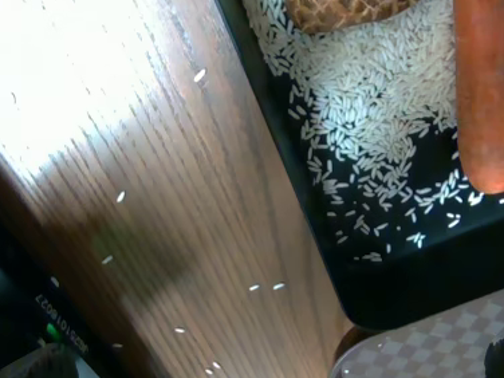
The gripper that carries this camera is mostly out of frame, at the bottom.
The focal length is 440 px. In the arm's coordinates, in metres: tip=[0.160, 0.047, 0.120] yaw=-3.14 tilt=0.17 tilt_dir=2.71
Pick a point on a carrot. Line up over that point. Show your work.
Carrot: pixel (491, 133)
Where the gripper would land: (238, 141)
Error right in the image ≈ 0.109 m
Error up in the image ≈ 0.012 m
Image right, in the arm's axes = (cos(yaw), sin(yaw)) = (cos(-3.14), sin(-3.14)) = (-1.000, -0.002)
Image up, in the arm's axes = (-sin(yaw), cos(yaw)) = (0.002, -1.000)
Move = error right × image right + error up × image up = 0.109 × (-1.000, -0.002) + 0.012 × (0.002, -1.000) = (-0.109, -0.012) m
Goal = tip + move = (0.160, 0.047) + (-0.109, -0.012) = (0.051, 0.035) m
Distance to move = √((-0.109)² + (-0.012)²) = 0.110 m
Lined up to begin with (within 0.02 m)? 0.110 ≥ 0.02, so no
